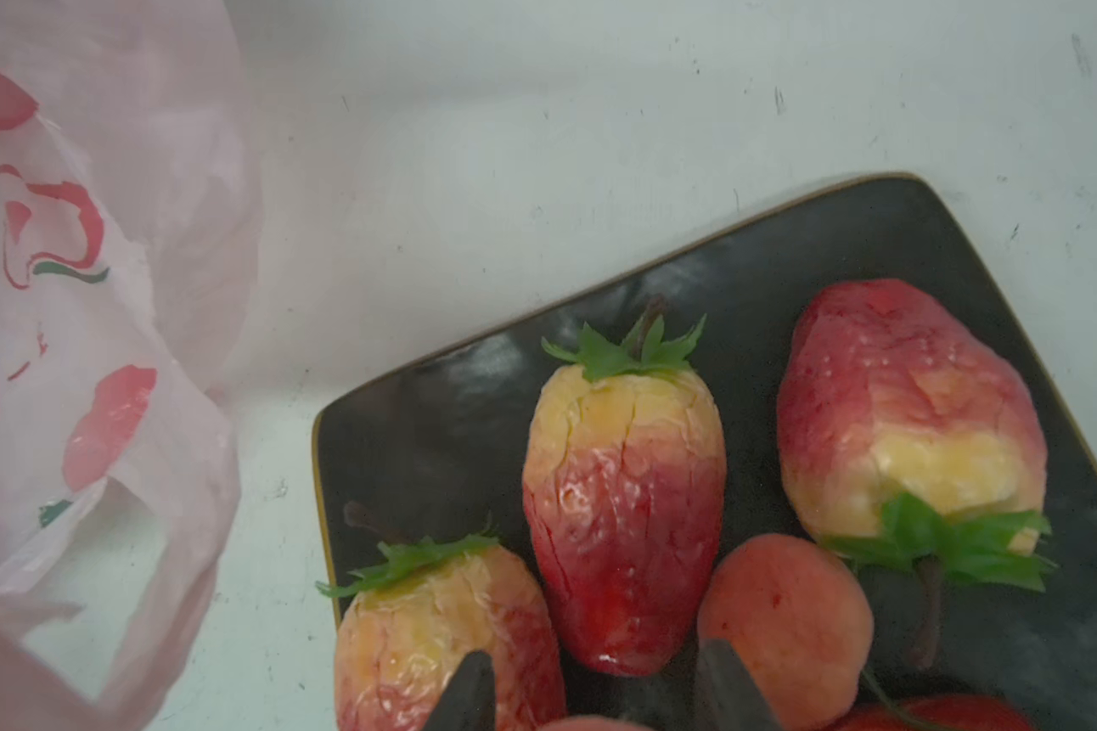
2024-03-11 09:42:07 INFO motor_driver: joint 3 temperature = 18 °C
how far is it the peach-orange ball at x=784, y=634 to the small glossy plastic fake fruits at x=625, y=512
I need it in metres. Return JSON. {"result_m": 0.04}
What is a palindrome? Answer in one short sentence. A palindrome is a word or phrase that reads the same forwards and backwards.
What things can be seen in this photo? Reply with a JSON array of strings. ["fake strawberries", "round peach-orange fruit", "red object at the bottom edge", "dark plate", "pink plastic bag", "white surface", "dark gripper fingers"]
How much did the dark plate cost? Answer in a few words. Can't tell from the photo.
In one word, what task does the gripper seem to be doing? Grasping
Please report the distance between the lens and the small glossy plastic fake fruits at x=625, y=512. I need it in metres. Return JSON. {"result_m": 0.13}
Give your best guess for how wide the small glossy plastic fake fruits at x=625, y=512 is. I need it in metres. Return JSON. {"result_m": 0.05}
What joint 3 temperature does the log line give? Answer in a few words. 18 °C
